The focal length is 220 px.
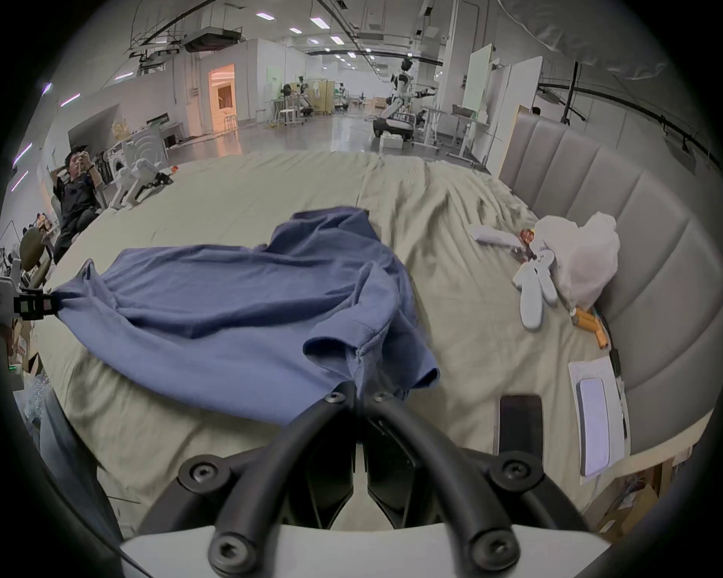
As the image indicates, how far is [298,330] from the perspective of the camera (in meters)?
0.229

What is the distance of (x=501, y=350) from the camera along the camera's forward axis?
25.6 cm

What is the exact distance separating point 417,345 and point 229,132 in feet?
22.433

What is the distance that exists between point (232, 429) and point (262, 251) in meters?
0.253

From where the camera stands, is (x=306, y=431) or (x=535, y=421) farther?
(x=535, y=421)

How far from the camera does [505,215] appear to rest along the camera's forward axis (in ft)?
1.655

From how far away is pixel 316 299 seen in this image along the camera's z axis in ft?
0.825

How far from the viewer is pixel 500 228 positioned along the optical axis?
17.99 inches

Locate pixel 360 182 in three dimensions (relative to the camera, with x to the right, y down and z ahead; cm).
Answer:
(-0.3, -29.8, 56.1)

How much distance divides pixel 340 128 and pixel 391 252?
4894 mm

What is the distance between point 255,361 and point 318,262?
16.9cm

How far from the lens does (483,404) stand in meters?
0.208

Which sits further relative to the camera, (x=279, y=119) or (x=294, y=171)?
(x=279, y=119)

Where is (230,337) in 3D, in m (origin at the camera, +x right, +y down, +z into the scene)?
(-0.147, 0.055, 0.213)

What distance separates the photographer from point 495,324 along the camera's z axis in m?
0.284

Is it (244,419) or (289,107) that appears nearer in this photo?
(244,419)

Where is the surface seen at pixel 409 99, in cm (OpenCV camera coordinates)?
(83.3, -336.2, 283.5)

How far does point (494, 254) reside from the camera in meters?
0.390

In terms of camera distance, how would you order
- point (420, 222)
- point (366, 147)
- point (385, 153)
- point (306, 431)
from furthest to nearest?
point (366, 147) → point (385, 153) → point (420, 222) → point (306, 431)

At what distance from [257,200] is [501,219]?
0.631m

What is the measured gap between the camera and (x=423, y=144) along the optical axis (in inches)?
115.92

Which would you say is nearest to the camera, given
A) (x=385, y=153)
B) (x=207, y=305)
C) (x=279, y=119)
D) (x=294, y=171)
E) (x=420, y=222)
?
(x=207, y=305)

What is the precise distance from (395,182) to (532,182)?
0.501 metres
